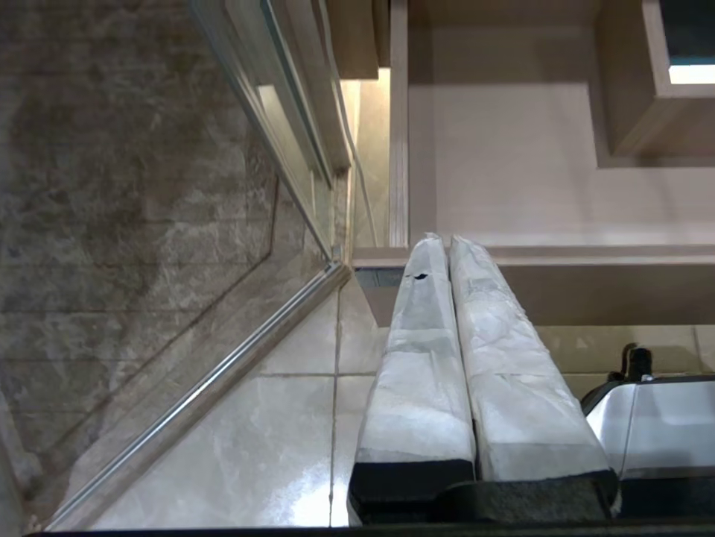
<question>camera to pixel (104, 94) longer than camera to pixel (668, 484)?</question>
<answer>Yes.</answer>
<question>What distance is pixel (103, 199) from the camera at?</question>
<answer>867 mm.</answer>
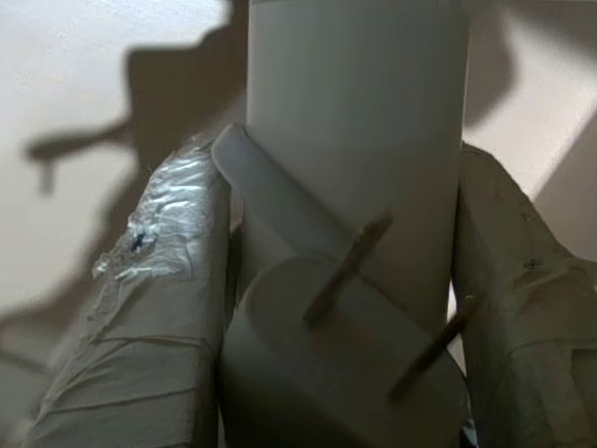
<question>What distance is pixel (129, 26) from the camera at?</question>
<answer>238 mm.</answer>
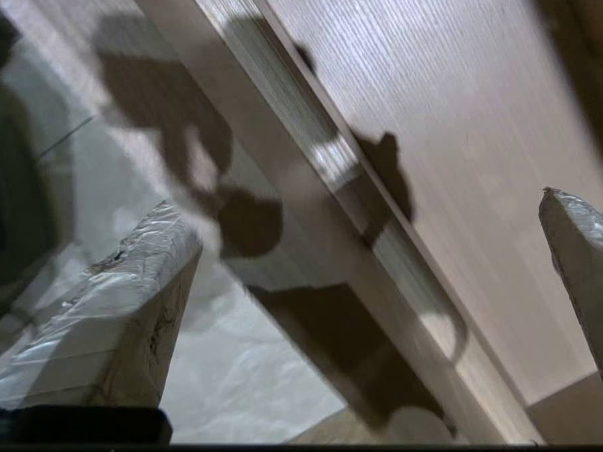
<question>What distance is pixel (510, 73) from the camera at?</question>
<answer>278 mm.</answer>
